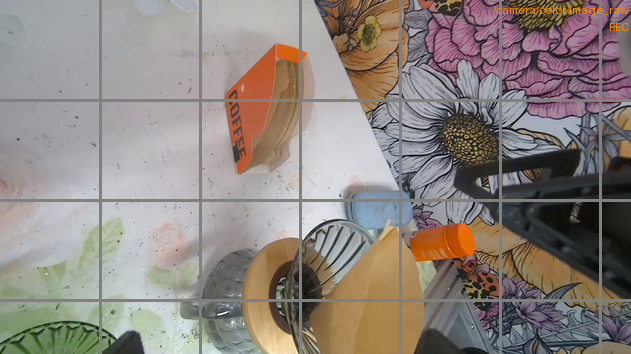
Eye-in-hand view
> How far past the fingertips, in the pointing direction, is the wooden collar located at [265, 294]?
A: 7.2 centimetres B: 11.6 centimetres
B
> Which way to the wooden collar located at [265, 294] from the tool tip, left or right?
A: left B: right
A
